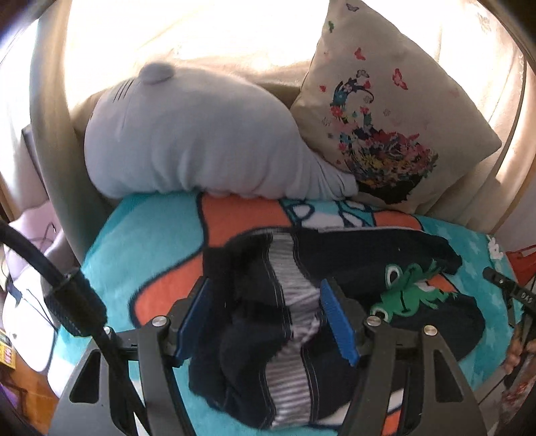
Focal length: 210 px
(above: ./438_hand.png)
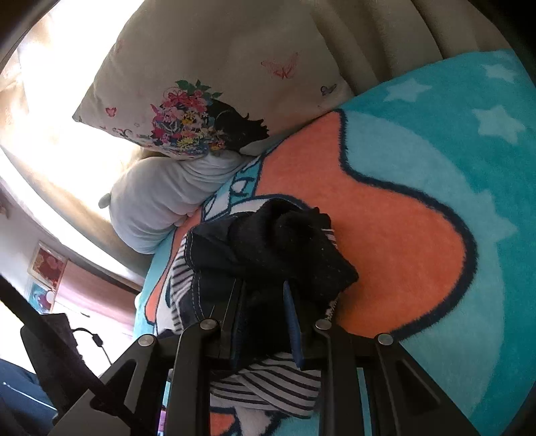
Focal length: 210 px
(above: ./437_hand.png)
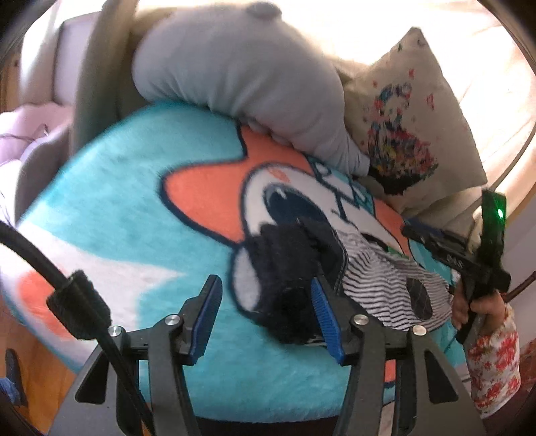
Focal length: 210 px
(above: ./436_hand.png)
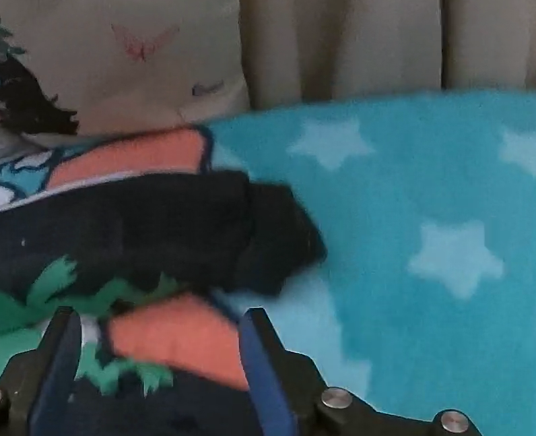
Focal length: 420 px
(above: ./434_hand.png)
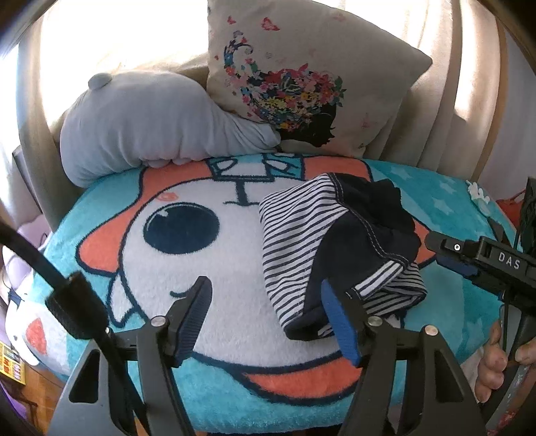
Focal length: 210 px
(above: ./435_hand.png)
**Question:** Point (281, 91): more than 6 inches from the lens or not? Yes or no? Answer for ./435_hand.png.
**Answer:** yes

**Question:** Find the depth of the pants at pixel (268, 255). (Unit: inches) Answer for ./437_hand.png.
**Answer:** 4.7 inches

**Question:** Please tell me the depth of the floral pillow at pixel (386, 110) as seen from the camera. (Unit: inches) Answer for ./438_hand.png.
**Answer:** 7.7 inches

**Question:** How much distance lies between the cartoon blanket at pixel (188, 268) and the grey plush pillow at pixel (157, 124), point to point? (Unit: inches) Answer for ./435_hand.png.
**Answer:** 9.0 inches

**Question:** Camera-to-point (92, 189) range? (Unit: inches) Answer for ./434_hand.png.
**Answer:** 10.4 inches

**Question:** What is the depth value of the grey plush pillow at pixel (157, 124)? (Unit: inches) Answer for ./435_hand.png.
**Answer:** 10.2 inches

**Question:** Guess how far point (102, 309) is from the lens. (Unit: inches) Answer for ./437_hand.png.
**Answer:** 48.8 inches

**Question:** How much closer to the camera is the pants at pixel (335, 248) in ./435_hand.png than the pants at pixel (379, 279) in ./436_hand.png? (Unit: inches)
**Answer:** 1.9 inches

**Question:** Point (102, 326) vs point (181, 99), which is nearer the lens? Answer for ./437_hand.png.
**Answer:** point (181, 99)

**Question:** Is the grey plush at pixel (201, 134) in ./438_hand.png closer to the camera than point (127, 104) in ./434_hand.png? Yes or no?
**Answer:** yes

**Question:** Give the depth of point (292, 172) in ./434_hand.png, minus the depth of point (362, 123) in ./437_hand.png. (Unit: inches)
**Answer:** 3.6 inches

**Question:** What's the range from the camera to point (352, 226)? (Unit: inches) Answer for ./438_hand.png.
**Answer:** 12.4 inches

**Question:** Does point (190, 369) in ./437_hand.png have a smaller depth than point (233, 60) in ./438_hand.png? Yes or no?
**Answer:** yes

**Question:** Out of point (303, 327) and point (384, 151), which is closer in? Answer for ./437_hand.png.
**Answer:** point (303, 327)

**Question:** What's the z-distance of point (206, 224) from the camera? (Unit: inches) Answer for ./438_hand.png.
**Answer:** 11.2 inches

